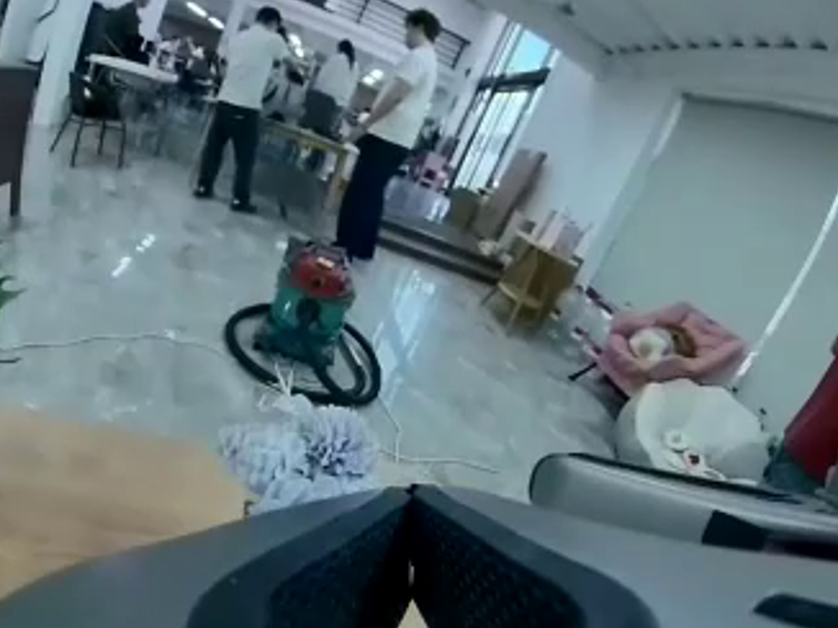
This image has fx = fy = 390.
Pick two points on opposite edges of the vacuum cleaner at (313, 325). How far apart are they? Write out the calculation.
Real span: about 56.3 cm
Edges: (275, 296), (378, 376)
Span in the image = sqrt((378 - 275)^2 + (376 - 296)^2) = 130 px
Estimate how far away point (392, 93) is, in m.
2.19
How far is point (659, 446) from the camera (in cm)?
174.8
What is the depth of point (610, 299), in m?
3.24
